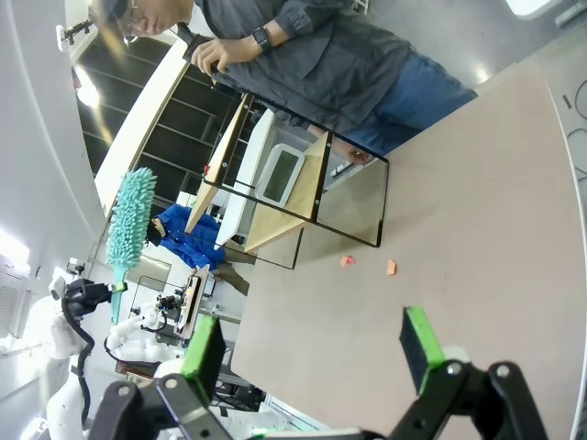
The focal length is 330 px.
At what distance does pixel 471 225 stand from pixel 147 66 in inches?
234.56

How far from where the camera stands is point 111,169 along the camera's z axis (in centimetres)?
452.0

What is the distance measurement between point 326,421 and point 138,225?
2.065 feet

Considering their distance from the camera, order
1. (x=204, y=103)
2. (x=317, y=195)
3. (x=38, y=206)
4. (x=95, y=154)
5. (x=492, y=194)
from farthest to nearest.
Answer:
(x=204, y=103), (x=95, y=154), (x=38, y=206), (x=317, y=195), (x=492, y=194)

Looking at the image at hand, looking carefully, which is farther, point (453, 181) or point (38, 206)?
point (38, 206)

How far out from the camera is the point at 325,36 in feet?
2.090

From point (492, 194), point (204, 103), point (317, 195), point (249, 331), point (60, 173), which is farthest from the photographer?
point (204, 103)

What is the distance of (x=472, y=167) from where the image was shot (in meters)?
0.471

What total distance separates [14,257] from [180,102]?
3752mm

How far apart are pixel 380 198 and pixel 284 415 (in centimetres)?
77.9

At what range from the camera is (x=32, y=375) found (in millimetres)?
2930

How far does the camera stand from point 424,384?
9.4cm

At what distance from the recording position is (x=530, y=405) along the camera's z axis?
6.7 cm

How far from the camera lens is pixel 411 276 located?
527 mm

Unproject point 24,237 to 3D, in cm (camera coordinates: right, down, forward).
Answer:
(-243.9, 10.3, 226.6)

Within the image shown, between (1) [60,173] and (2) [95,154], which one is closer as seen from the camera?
(1) [60,173]

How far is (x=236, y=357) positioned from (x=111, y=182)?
14.329 feet

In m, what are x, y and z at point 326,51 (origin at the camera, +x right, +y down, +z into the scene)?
(0.071, -0.389, 0.661)

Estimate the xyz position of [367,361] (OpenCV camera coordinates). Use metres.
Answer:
(0.131, 0.242, 0.547)

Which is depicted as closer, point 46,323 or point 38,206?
point 46,323

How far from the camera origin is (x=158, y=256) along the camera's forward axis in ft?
16.478

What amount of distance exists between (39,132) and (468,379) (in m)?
2.879

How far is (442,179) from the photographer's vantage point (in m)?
0.532
